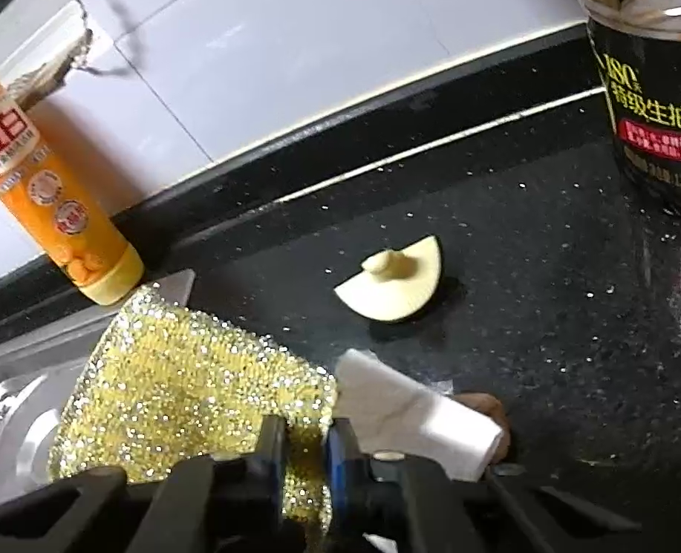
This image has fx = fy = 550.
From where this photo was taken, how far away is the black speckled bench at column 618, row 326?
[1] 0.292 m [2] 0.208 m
[2] 0.208 m

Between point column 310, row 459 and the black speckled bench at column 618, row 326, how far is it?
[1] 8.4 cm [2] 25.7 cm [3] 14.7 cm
[3] 14.7 cm

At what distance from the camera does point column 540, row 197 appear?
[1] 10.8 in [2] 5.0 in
[1] 10.8 in

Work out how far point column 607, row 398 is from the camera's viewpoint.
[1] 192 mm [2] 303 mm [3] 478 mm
[1] 192 mm

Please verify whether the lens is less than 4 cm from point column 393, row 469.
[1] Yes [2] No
[2] No

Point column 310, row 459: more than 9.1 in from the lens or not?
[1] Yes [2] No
[2] No

